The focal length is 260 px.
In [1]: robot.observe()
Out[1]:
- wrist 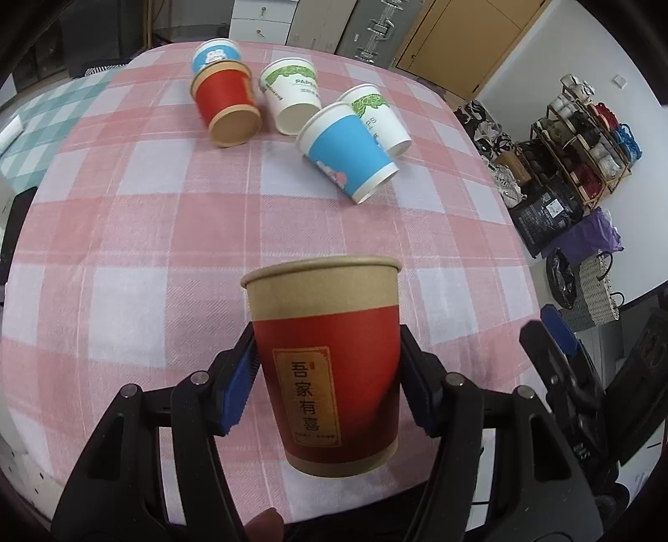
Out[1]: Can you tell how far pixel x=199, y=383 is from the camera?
~2.7 inches.
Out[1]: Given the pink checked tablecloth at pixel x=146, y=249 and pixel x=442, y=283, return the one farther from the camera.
Pixel x=442, y=283.
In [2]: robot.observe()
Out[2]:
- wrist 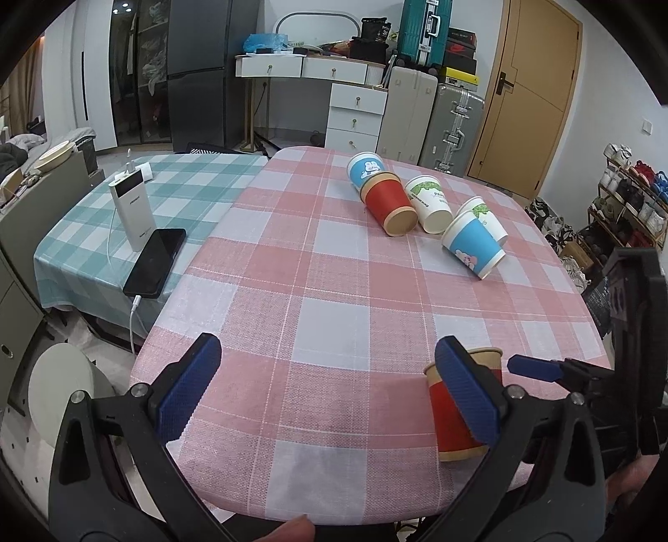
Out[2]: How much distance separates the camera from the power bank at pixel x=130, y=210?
~14.1 inches.
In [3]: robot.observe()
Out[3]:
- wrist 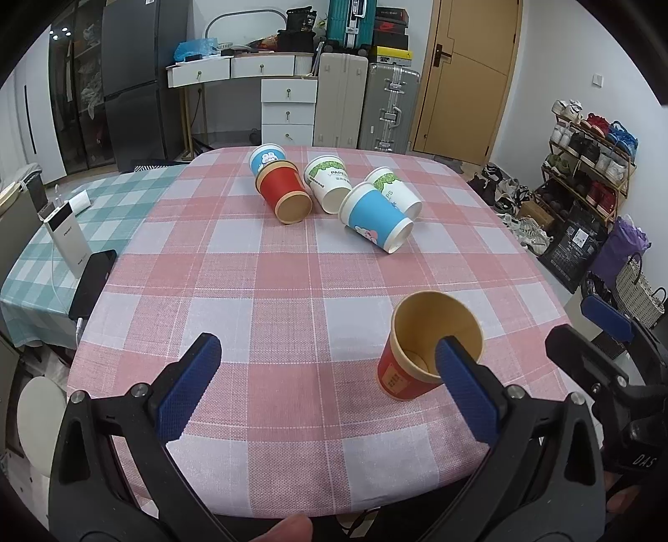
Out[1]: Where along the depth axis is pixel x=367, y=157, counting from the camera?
~8.3 inches.
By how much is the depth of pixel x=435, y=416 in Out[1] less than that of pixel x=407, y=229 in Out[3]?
10.6 inches.
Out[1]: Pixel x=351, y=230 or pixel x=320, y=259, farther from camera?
Pixel x=351, y=230.
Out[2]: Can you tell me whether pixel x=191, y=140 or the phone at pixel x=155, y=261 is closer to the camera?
The phone at pixel x=155, y=261.
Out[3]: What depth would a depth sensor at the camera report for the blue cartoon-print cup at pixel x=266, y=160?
~15.8 inches.
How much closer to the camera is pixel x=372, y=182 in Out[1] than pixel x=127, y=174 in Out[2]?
4.7 inches.
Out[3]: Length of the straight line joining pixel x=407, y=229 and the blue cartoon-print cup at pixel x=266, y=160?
~10.1 inches.
